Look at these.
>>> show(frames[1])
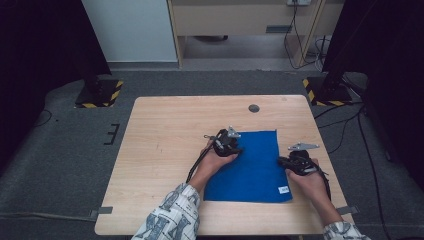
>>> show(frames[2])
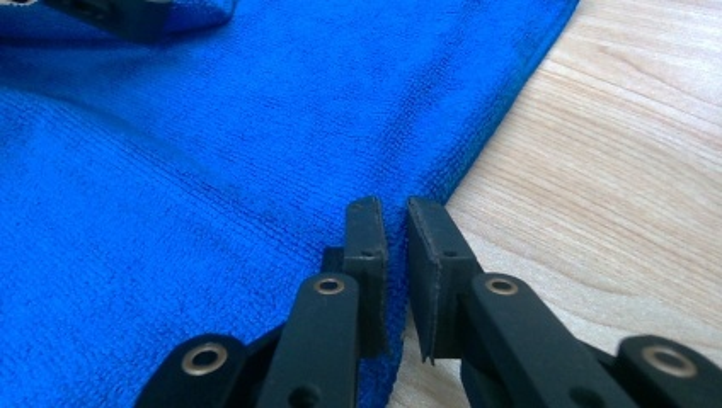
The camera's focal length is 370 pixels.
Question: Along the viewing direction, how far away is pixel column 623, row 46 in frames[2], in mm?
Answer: 148 mm

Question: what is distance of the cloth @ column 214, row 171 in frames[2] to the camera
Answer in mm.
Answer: 124 mm

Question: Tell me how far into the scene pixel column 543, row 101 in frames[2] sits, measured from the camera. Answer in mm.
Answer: 140 mm

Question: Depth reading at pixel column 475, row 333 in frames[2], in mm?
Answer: 66 mm

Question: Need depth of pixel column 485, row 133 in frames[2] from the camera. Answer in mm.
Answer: 122 mm

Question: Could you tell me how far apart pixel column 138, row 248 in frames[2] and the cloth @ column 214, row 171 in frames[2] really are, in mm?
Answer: 34 mm

